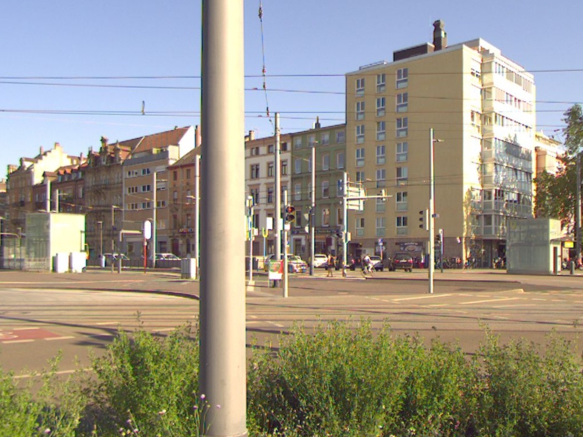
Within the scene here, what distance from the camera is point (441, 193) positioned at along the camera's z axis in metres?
64.1

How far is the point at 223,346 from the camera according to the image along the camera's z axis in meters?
9.30

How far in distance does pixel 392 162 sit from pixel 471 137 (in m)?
8.96

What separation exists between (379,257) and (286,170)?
63.4 feet

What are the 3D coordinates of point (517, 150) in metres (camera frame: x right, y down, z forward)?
(27.15, -7.77, 71.18)

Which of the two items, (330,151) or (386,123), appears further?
(330,151)

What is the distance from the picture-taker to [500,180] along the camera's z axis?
6744 cm

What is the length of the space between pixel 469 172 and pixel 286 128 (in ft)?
84.1

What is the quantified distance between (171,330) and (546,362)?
19.9ft

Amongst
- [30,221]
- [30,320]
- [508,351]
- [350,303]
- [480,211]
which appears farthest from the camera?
[480,211]

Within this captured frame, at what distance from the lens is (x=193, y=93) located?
3.57m

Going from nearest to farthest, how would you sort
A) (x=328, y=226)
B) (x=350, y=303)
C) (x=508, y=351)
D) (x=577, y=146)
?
(x=508, y=351) → (x=350, y=303) → (x=577, y=146) → (x=328, y=226)

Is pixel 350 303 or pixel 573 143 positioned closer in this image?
pixel 350 303

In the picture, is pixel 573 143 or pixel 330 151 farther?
pixel 330 151

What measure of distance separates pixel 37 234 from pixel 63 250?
2.32 metres

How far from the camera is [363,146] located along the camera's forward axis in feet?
234

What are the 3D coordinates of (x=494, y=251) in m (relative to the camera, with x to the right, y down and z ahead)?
(23.79, 3.77, 69.21)

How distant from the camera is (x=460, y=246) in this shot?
62.5 metres

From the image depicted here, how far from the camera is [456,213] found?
62.8 metres

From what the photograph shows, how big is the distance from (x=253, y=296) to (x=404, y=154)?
5108cm

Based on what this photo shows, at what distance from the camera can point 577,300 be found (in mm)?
17929

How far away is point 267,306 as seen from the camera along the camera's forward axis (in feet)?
52.5

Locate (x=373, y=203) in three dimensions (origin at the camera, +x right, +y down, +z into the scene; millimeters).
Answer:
(9720, -1665, 70332)
